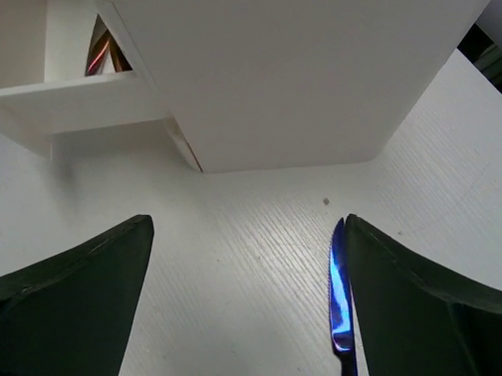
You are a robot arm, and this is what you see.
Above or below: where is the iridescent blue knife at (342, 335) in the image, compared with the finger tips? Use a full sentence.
In the image, the iridescent blue knife at (342, 335) is below the finger tips.
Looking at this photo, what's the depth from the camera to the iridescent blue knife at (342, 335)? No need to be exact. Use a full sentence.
The distance between the lens and the iridescent blue knife at (342, 335) is 0.33 m.
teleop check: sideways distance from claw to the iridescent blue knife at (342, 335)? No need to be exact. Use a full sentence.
To be in line with the iridescent blue knife at (342, 335), the fingertips should slide 0.07 m right.
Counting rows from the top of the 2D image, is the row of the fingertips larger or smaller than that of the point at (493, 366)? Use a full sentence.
The row number is smaller for the fingertips.
